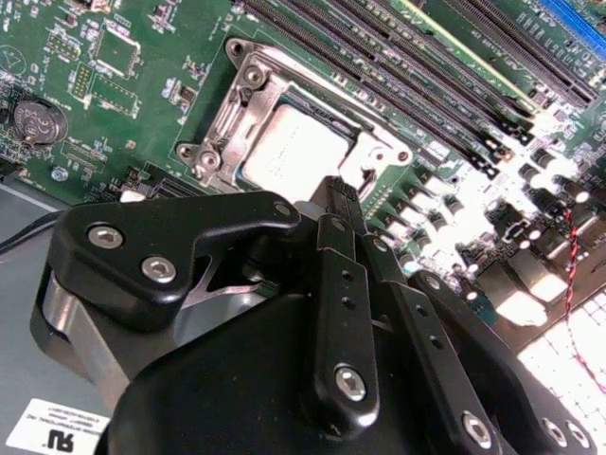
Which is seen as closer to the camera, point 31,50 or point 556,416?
point 556,416

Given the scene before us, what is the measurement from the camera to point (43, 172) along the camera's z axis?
0.642 feet

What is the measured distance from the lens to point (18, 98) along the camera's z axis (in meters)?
0.176

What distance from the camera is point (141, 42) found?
164 millimetres

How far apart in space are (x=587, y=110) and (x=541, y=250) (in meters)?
0.077

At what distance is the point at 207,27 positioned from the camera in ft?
0.527

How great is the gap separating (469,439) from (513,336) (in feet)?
0.614

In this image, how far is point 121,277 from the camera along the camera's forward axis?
0.223ft

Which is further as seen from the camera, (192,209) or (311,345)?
(192,209)

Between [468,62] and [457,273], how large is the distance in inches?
4.81

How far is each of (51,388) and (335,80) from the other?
0.555 feet

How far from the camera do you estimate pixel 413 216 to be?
200 mm

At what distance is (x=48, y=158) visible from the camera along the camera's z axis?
19.2 centimetres

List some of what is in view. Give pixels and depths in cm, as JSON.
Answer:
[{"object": "cpu cover", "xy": [373, 154], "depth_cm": 18.3}]

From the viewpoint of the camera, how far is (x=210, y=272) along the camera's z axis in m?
0.101

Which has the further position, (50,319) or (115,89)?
(115,89)

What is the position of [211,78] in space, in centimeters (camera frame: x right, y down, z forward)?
(-4.2, -6.8, 17.1)

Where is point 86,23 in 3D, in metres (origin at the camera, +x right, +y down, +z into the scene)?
(-0.093, -0.087, 0.160)
